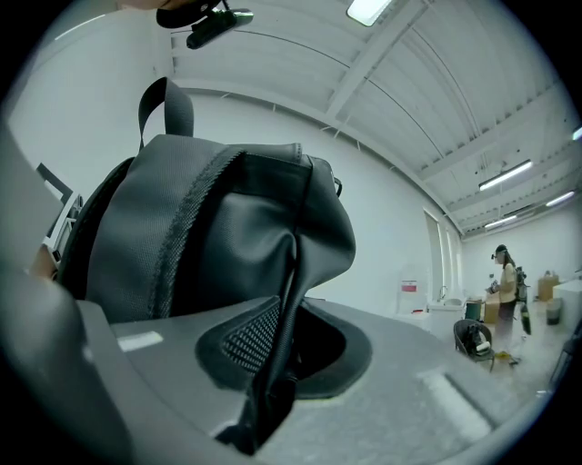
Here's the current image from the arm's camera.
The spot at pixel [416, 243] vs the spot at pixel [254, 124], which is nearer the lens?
The spot at pixel [254, 124]

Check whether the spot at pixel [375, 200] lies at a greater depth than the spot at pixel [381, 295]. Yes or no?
Yes

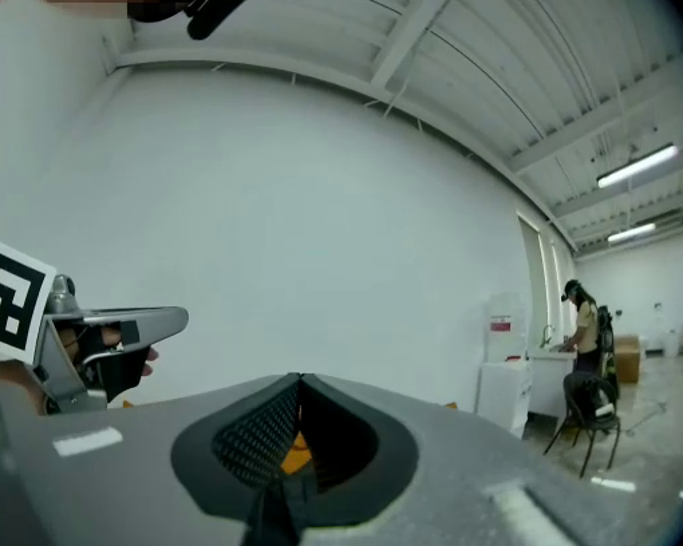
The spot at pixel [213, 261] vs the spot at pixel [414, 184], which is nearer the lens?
The spot at pixel [213, 261]

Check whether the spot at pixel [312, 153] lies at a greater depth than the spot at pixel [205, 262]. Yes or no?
Yes

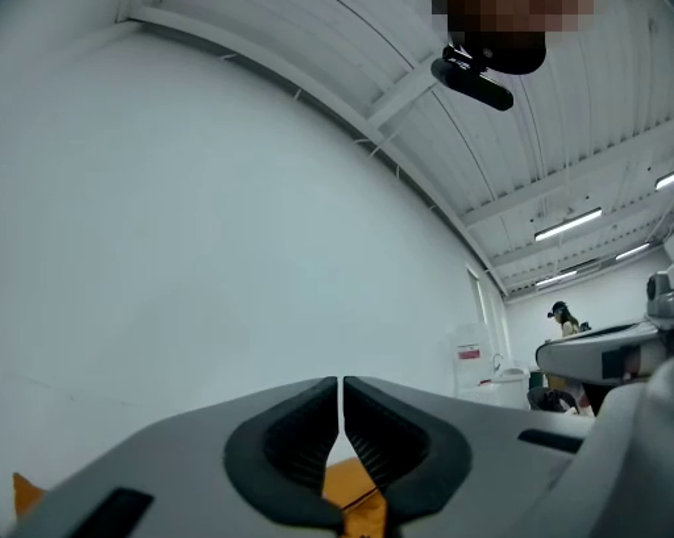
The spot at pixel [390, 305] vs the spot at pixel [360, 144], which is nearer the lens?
The spot at pixel [390, 305]

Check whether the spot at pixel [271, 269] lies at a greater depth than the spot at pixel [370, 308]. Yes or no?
No

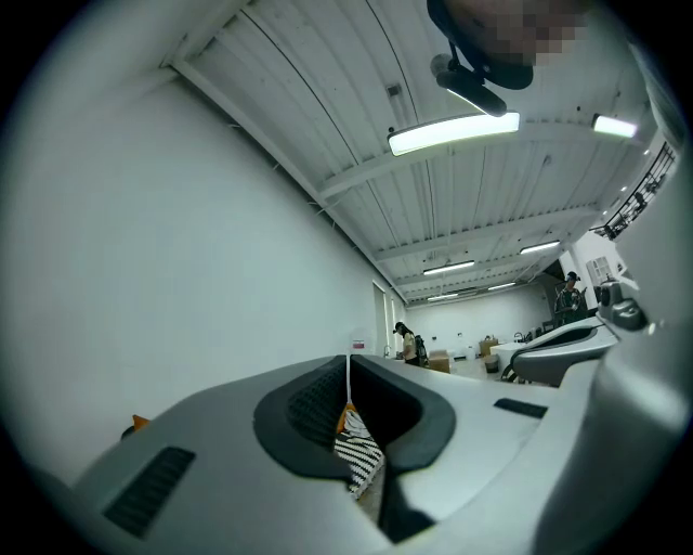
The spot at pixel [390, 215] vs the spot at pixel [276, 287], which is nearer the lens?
The spot at pixel [276, 287]

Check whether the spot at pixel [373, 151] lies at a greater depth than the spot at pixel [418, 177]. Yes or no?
No

